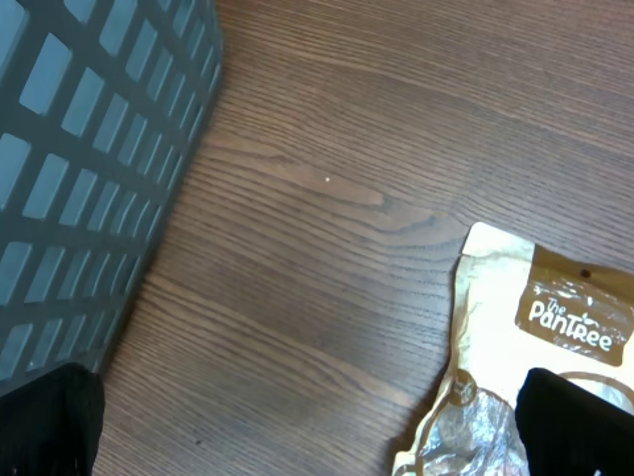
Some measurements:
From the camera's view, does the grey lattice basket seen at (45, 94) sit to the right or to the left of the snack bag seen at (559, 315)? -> left
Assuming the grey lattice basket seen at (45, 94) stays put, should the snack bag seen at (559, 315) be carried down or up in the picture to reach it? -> up
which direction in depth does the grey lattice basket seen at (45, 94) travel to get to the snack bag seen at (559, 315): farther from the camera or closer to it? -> farther
